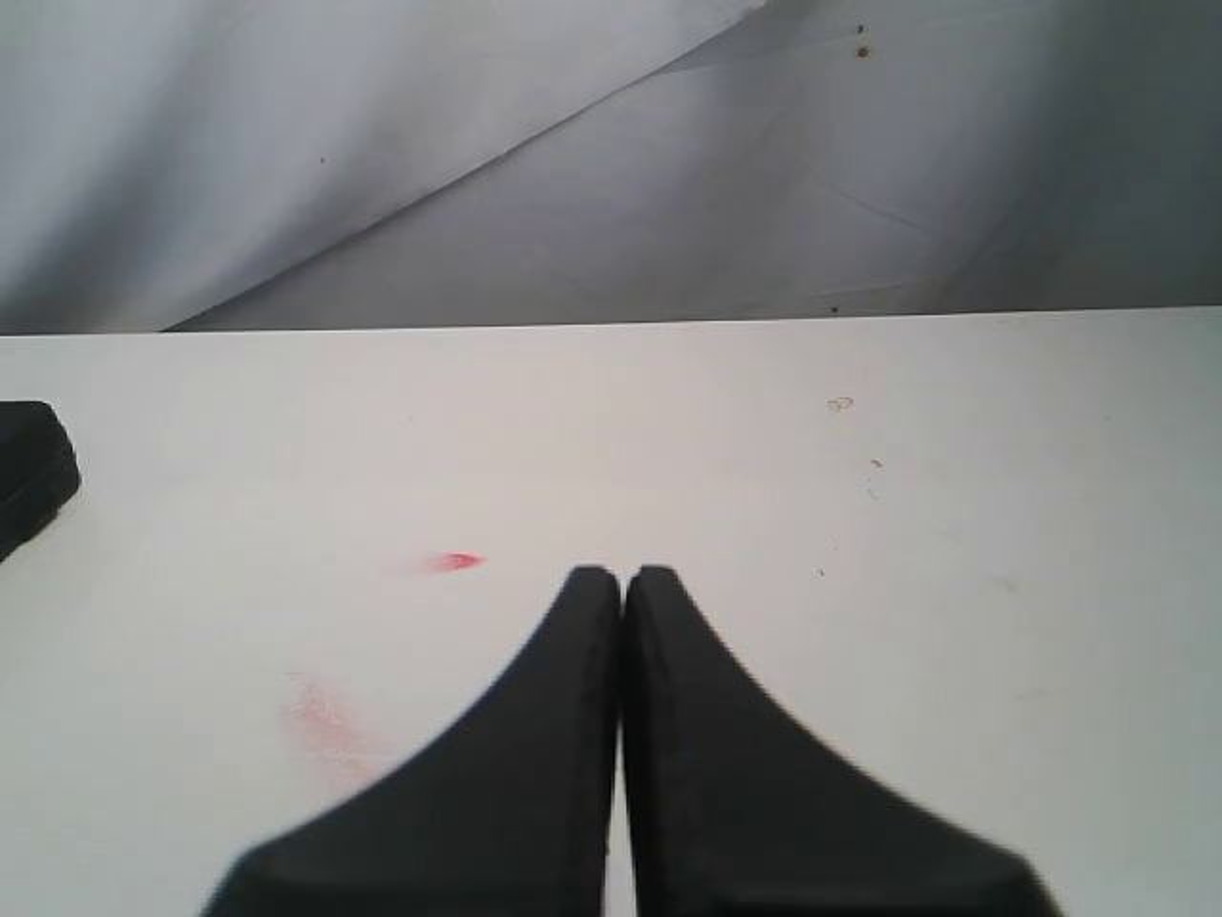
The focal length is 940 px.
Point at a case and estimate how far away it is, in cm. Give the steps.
Location: (29, 476)
Endpoints: (40, 402), (40, 532)
Size in the image = 532 - 402 = 130 px
Physical size ~ 6.9 cm
Depth = focal length * physical size / size in the image = 940 * 6.9 / 130 = 49.9 cm
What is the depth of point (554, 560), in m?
0.452
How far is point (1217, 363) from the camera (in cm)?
57.3
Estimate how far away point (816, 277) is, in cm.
98.5
